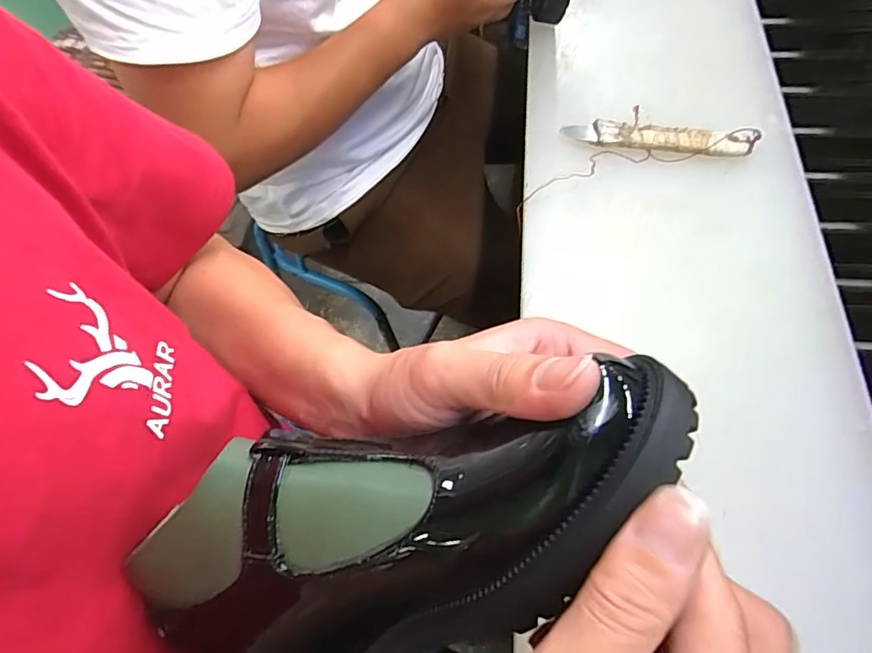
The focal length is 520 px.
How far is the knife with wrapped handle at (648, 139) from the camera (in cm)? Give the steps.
Endpoints: (560, 131), (755, 143)
True span ≈ 17.9 cm
Apparent span = sqrt((755 - 560)^2 + (143 - 131)^2) = 195 px
Depth = focal length * true span / apparent span = 520 * 17.9 / 195 = 47.7 cm
